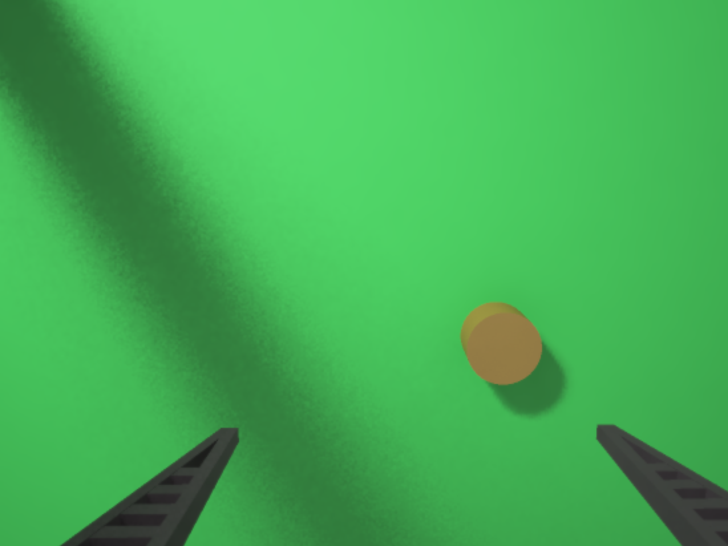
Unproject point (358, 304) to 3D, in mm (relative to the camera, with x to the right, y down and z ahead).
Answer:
(-3, 16, 250)

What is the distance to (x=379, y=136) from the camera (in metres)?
0.235

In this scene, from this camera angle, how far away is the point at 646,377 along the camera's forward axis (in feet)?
0.818

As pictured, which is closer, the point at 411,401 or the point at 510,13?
the point at 510,13

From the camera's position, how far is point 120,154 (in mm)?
243

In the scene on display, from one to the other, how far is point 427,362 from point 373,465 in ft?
0.208

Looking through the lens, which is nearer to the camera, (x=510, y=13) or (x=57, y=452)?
(x=510, y=13)

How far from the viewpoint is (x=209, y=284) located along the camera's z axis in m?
0.252

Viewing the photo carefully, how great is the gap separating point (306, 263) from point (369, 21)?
0.116m

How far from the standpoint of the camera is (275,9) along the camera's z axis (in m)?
0.228

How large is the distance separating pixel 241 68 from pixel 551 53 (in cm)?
14.3

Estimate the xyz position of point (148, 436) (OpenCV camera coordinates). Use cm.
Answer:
(-11.3, 8.5, 26.9)

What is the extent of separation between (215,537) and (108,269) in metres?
0.154

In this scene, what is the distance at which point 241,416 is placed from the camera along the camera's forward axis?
264mm

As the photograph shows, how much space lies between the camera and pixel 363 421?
0.261m

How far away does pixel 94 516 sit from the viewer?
27.9 cm

